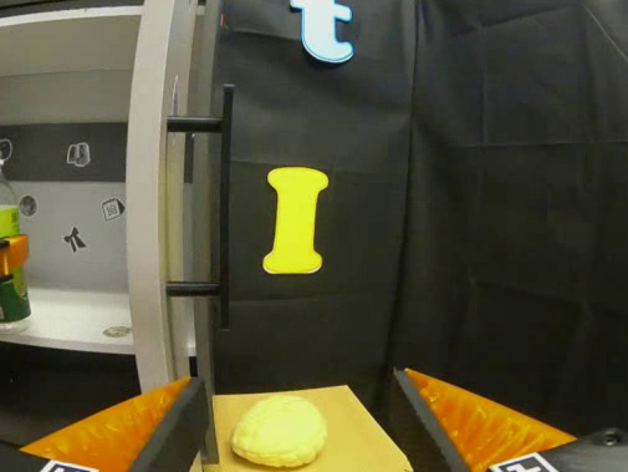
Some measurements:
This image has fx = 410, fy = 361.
Along the camera's viewing axis, the yellow coaster at <279, 431> is 22.4 in out.
Point <279, 51> appears at a camera distance of 37.8 in.
Measured from the camera, the farther of point <309, 11> and point <612, 232> is point <309, 11>.
The distance of the yellow coaster at <279, 431> from point <254, 471> is about 4.0 in.
Relative to the camera, point <357, 227> sits at a depth of 43.2 in.
The distance between the lens and point <254, 471> is 21.8 in.
From the lens, point <291, 277> is about 41.8 in away.
